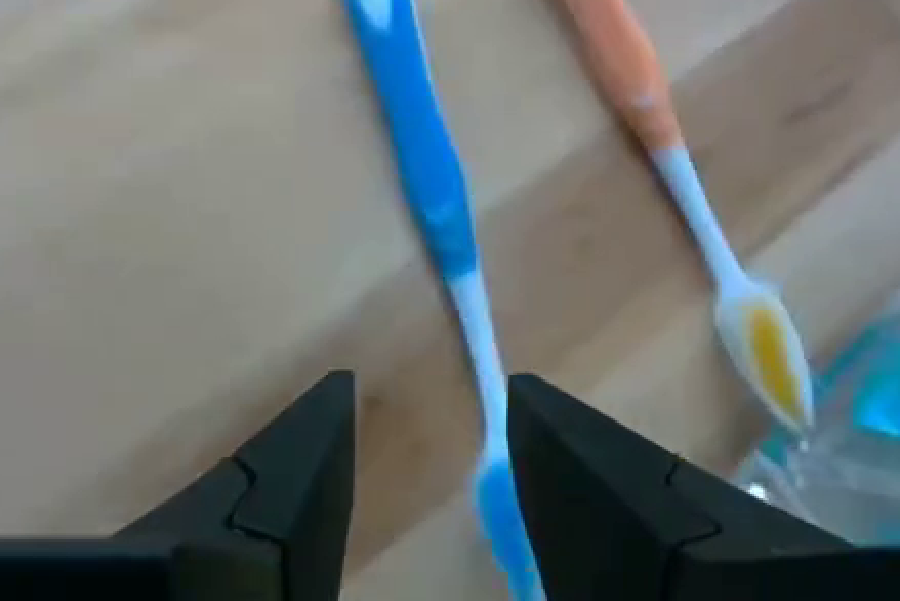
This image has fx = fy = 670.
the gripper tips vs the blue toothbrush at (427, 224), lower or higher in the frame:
Lower.
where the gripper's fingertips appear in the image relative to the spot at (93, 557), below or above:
Above.
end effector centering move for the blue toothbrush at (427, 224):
Right: 0.2 cm; up: 2.2 cm.
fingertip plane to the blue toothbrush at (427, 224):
3.4 cm.
